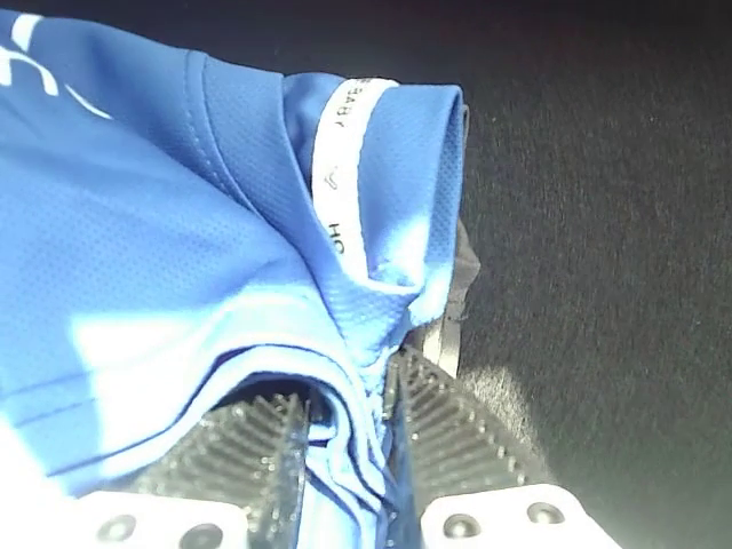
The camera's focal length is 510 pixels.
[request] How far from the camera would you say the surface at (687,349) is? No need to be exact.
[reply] about 8 in
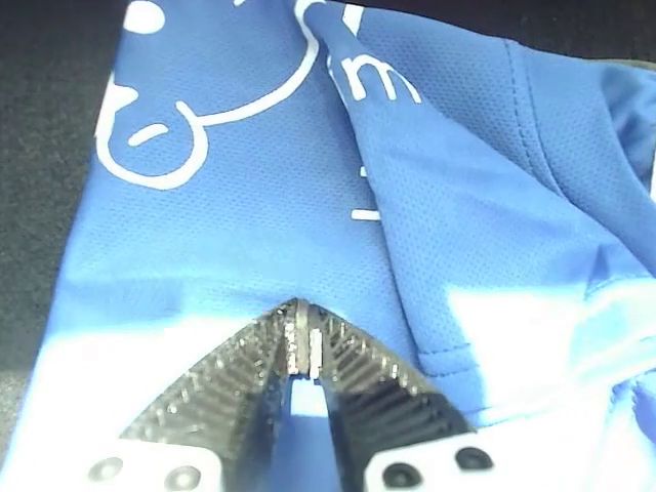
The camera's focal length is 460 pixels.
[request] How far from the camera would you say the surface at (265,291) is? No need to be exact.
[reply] about 5 in
